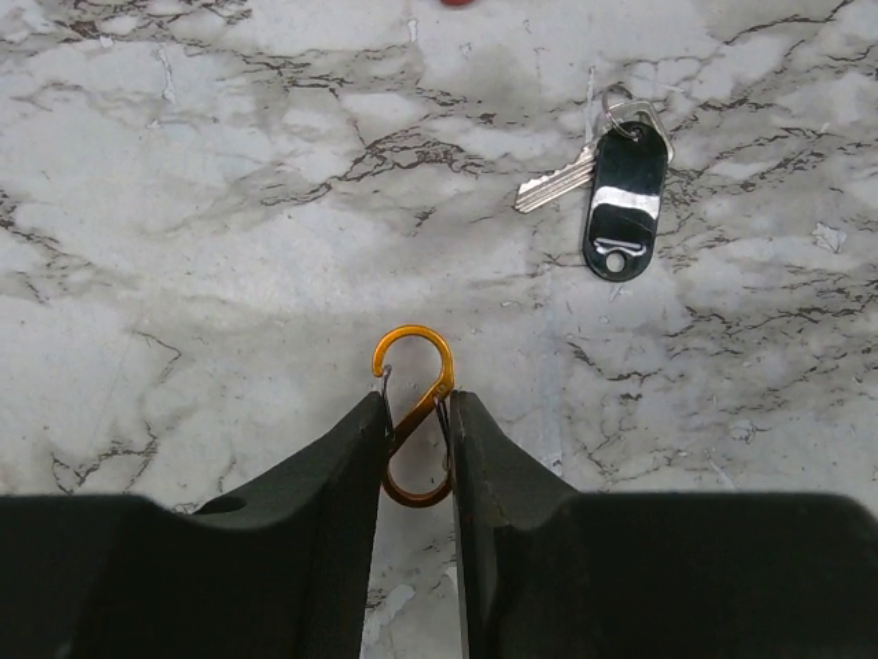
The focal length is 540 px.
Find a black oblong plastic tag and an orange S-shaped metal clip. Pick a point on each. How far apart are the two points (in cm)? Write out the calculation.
Black oblong plastic tag: pixel (633, 165), depth ≈ 16.4 cm
Orange S-shaped metal clip: pixel (441, 343), depth ≈ 16.1 cm
Difference in the image plane ≈ 8.0 cm
Depth difference = 16.4 - 16.1 = 0.3 cm
Straight-line distance = √(difference in the image plane² + depth difference²) = √(8.0² + 0.3²) = 8.0 cm
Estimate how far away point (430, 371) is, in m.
0.164
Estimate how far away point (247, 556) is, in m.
0.046
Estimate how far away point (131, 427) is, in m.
0.158
